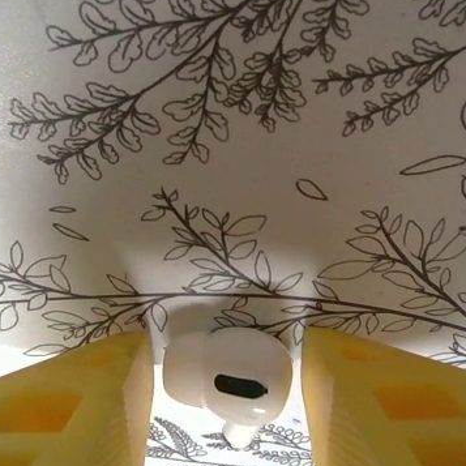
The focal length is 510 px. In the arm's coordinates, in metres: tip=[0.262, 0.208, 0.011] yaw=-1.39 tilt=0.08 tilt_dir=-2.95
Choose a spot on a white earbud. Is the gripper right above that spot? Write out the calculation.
White earbud: at (226, 375)
Spot straight below the gripper: (228, 353)
Gap right in the picture ≈ -0.001 m
Gap up in the picture ≈ 0.002 m
Picture right, in the arm's axes = (cos(yaw), sin(yaw)) = (cos(-1.39), sin(-1.39)) = (0.180, -0.984)
Picture up, in the arm's axes = (-sin(yaw), cos(yaw)) = (0.984, 0.180)
Move = gap right * picture right + gap up * picture up = -0.001 * (0.180, -0.984) + 0.002 * (0.984, 0.180) = (0.002, 0.001) m
New position = tip + move = (0.262, 0.208) + (0.002, 0.001) = (0.264, 0.209) m
Length of the move = sqrt(0.002^2 + 0.001^2) = 0.002 m
Lined up (within 0.02 m)? 0.002 < 0.02, so yes
